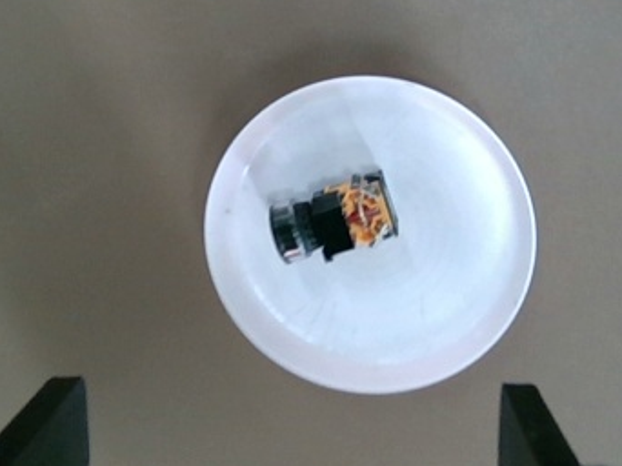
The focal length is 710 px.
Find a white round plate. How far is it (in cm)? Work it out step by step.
Pixel: (388, 317)
Endpoints: (206, 234), (535, 234)
Size in pixels = 535 - 206 = 329 px
Real size ≈ 18.6 cm
Distance = focal length * real size / size in pixels = 710 * 18.6 / 329 = 40.1 cm
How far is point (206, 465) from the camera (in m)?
0.45
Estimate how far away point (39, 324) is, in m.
0.45
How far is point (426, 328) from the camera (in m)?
0.41
